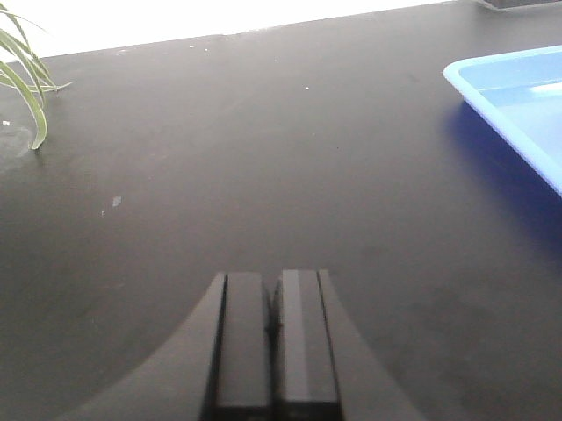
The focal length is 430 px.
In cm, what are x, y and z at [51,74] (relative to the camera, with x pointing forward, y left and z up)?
(70.1, 35.9, 19.1)

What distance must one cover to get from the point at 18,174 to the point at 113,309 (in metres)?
0.254

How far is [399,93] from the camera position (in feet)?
1.601

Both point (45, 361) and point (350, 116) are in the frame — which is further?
point (350, 116)

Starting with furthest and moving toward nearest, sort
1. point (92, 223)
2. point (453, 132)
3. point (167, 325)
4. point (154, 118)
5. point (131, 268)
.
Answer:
1. point (154, 118)
2. point (453, 132)
3. point (92, 223)
4. point (131, 268)
5. point (167, 325)

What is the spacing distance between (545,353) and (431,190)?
14.6 cm

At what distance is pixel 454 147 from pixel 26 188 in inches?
16.09

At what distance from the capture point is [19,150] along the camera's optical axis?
501 mm

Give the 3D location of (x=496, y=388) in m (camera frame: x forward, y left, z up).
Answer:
(0.213, -0.109, -0.096)

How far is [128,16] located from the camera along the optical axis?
0.756 m

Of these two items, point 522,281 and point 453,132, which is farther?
point 453,132

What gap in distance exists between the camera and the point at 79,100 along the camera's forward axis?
1.984 ft

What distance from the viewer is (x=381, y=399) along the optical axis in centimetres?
6.8

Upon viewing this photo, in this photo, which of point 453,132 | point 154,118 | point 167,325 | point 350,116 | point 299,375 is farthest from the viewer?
point 154,118

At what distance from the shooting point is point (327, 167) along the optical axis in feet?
1.280

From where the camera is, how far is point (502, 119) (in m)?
0.355

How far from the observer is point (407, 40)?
62.1cm

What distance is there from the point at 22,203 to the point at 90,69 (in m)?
0.365

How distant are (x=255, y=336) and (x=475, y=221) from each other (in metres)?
0.264

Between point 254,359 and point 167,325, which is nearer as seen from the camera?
point 254,359

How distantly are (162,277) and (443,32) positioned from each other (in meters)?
0.543

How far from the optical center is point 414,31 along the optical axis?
0.652m

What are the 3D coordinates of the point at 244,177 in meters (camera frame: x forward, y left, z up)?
(0.394, 0.026, 0.014)
